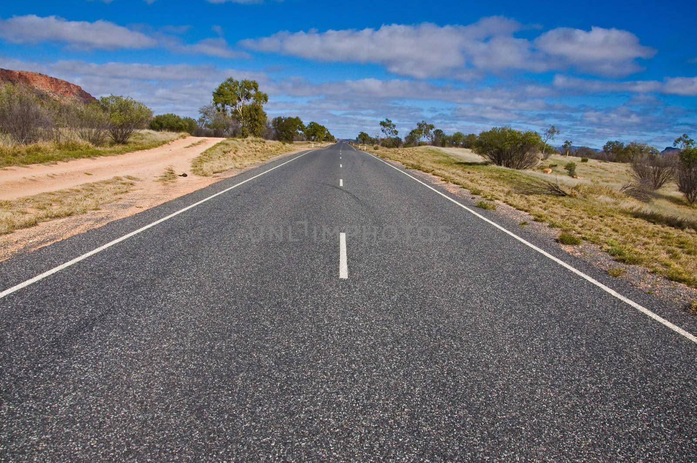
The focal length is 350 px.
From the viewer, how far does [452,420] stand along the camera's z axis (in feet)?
8.20

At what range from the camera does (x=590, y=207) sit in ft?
41.0

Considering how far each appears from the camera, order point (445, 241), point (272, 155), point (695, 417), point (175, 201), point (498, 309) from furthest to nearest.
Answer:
point (272, 155) > point (175, 201) > point (445, 241) > point (498, 309) > point (695, 417)

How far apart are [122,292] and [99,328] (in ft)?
2.70

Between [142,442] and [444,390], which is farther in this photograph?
[444,390]

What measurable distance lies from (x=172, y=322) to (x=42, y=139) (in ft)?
70.4

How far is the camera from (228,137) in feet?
163

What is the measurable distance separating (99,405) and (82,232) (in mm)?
5430

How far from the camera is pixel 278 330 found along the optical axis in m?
3.50

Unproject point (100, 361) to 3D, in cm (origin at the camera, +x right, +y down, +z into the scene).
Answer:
(-208, 109, 297)

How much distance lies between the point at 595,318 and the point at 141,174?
57.2ft

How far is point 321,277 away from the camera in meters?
4.90

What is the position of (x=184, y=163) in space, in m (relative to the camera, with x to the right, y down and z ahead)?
(-9.78, -4.05, 21.17)

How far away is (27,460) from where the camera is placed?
2088 millimetres

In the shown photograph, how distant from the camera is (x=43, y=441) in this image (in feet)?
7.23

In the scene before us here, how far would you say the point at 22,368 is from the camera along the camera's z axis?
2.84 metres

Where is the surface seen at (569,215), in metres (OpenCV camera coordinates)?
(6.57, -0.48, 10.57)

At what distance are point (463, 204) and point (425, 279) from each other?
6.68 meters

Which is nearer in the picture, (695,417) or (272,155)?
(695,417)

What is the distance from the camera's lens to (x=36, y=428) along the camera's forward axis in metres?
2.30

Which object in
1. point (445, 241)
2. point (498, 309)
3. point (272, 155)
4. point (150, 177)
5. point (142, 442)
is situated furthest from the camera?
point (272, 155)

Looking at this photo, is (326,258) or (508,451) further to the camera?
(326,258)

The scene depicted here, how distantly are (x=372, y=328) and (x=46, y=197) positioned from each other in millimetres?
10671
